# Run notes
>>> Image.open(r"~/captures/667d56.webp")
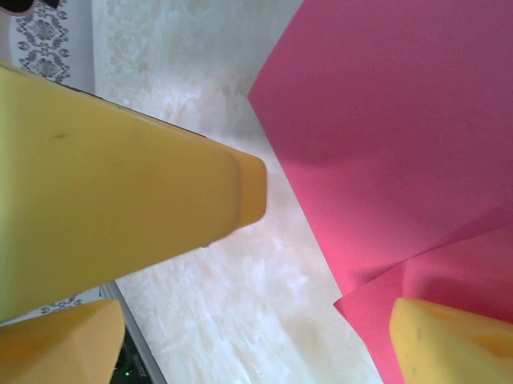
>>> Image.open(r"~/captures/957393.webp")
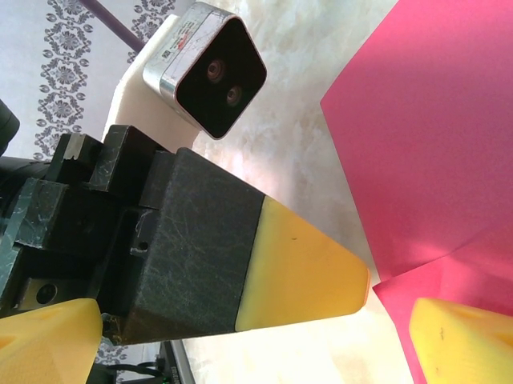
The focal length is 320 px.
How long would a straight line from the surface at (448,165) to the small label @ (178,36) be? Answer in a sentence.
The estimated distance from the small label @ (178,36) to the surface at (448,165) is 10.7 cm.
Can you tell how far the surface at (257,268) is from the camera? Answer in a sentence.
The z-distance from the camera to the surface at (257,268) is 7.7 cm.
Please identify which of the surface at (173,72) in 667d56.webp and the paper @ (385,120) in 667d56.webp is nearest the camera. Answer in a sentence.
When the surface at (173,72) in 667d56.webp and the paper @ (385,120) in 667d56.webp are compared by distance to the camera, the closer is the paper @ (385,120) in 667d56.webp.
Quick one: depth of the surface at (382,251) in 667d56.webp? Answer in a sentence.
The distance between the lens and the surface at (382,251) in 667d56.webp is 10.6 cm.
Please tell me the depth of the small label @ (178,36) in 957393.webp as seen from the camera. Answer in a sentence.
The estimated depth of the small label @ (178,36) in 957393.webp from the camera is 11.3 cm.
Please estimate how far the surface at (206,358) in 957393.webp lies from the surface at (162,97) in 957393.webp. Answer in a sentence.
The vector from the surface at (206,358) in 957393.webp to the surface at (162,97) in 957393.webp has a length of 26.8 cm.
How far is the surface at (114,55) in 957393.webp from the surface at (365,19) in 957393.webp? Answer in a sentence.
The real-world distance between the surface at (114,55) in 957393.webp and the surface at (365,19) in 957393.webp is approximately 53.3 cm.
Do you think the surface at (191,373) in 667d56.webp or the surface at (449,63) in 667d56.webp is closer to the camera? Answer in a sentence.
The surface at (191,373) in 667d56.webp and the surface at (449,63) in 667d56.webp differ in depth, and the closer of them is the surface at (449,63) in 667d56.webp.
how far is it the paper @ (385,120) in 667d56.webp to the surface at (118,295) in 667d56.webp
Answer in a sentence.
Between the paper @ (385,120) in 667d56.webp and the surface at (118,295) in 667d56.webp, the distance is 46.4 cm.
